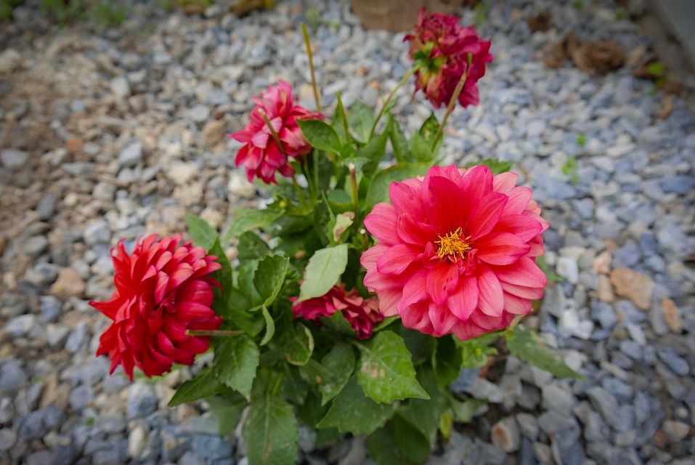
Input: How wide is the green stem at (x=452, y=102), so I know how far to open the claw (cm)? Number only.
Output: 0.4
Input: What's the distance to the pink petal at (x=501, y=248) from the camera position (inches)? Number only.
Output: 11.3
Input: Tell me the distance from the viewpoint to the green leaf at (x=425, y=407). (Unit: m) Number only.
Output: 0.395
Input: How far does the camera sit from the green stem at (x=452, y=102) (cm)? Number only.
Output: 36.2
